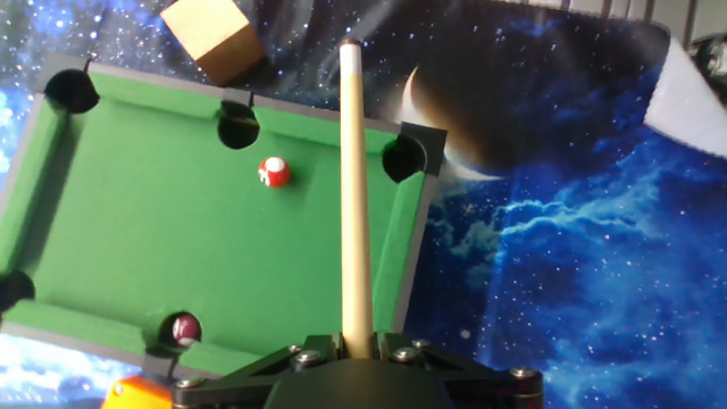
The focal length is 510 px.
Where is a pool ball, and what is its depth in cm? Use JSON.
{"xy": [274, 170], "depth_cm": 39.9}
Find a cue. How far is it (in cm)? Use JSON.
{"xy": [357, 316], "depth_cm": 16.3}
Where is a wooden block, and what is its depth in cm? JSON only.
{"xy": [208, 23], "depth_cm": 44.6}
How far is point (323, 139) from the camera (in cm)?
41.2
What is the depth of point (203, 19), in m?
0.45
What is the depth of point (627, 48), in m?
0.49
